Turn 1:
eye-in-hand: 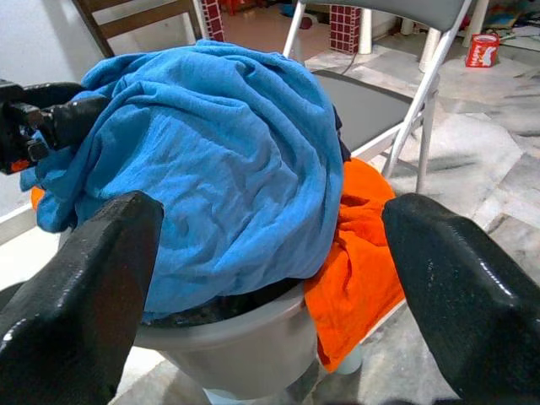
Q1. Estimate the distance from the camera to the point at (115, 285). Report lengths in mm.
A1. Relative to the camera, the point at (115, 285) sits at a depth of 69 mm.

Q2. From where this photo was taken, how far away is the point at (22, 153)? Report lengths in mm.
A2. The depth of the point at (22, 153) is 238 mm.

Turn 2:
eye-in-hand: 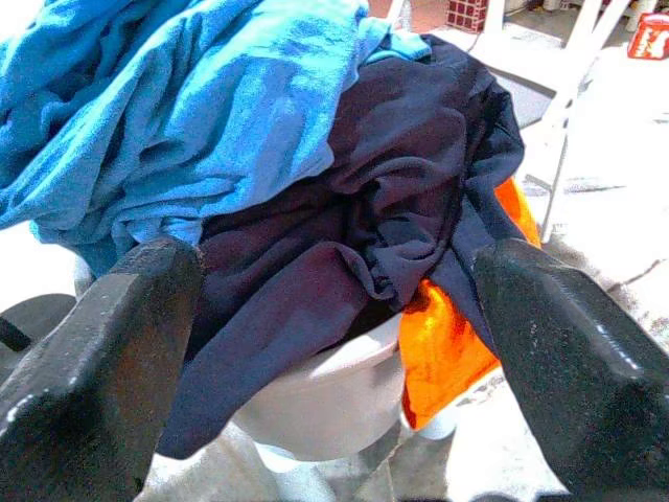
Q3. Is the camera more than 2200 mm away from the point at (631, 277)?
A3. No.

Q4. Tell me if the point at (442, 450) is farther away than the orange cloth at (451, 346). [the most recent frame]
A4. Yes.

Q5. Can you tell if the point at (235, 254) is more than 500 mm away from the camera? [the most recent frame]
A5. No.

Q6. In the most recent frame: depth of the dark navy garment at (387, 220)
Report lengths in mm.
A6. The distance from the camera to the dark navy garment at (387, 220) is 213 mm.

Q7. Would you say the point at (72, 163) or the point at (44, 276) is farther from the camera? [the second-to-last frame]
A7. Of the point at (72, 163) and the point at (44, 276), the more distant from the viewpoint is the point at (72, 163).

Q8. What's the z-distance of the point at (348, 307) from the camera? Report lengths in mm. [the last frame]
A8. The camera sees the point at (348, 307) at a depth of 212 mm.

